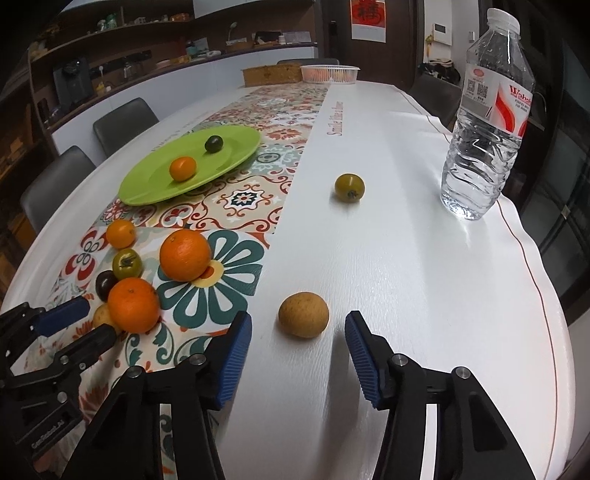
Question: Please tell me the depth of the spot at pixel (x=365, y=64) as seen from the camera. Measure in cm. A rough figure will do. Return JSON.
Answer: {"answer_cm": 156}

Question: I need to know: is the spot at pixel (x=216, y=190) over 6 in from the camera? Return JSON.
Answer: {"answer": true}

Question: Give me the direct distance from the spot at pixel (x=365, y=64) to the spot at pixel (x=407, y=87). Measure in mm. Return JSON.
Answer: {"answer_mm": 472}

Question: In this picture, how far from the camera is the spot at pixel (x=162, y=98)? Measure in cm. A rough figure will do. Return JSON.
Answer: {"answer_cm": 100}

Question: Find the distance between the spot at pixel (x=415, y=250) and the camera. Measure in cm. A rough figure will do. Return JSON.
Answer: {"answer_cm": 17}

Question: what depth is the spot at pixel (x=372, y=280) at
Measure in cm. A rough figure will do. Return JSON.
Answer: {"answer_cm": 15}

